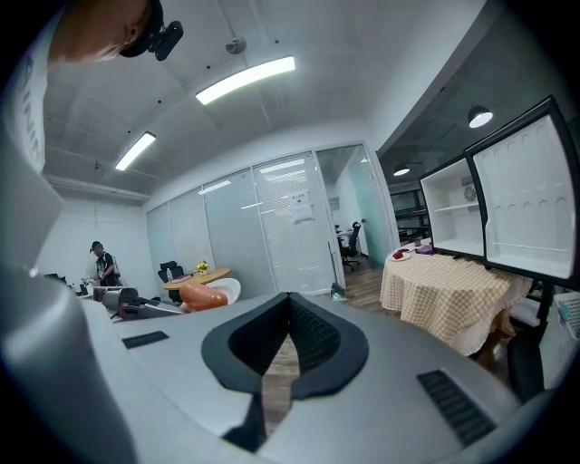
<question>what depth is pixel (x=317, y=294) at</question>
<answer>About 1.9 m from the camera.</answer>
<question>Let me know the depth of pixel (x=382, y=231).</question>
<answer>Around 1.9 m.</answer>
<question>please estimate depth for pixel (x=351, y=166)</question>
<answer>Close to 2.5 m.</answer>
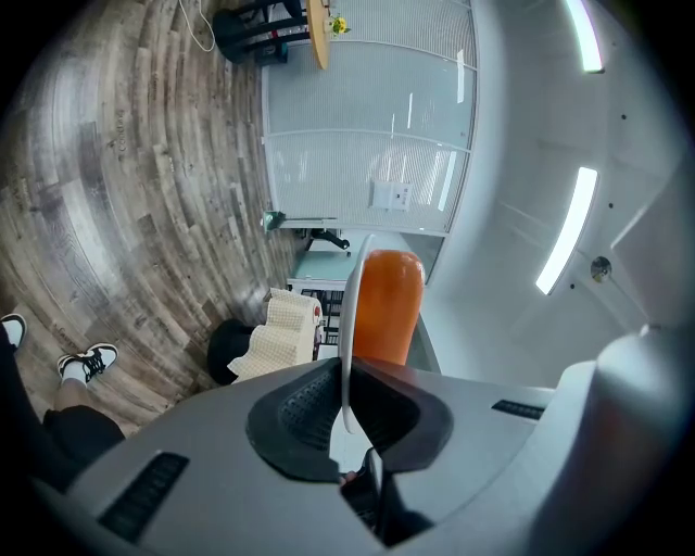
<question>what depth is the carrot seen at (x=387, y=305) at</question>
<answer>About 0.1 m from the camera.</answer>
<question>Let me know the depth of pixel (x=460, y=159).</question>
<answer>Around 1.3 m.</answer>
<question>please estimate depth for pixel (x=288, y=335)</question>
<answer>Close to 0.7 m.</answer>
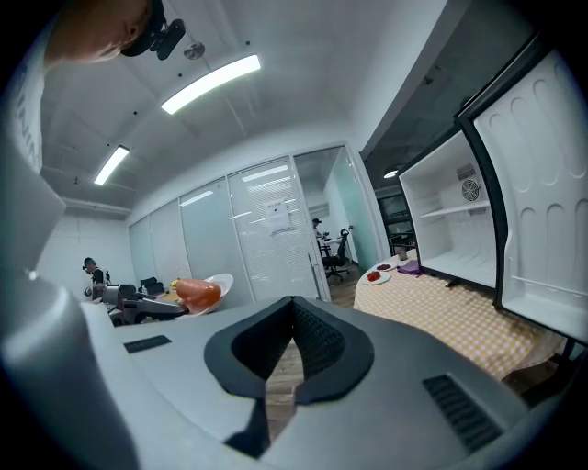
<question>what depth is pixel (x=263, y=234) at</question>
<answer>About 1.8 m from the camera.</answer>
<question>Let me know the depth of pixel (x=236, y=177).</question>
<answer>Around 1.9 m.</answer>
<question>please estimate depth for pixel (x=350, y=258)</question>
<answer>Close to 3.3 m.</answer>
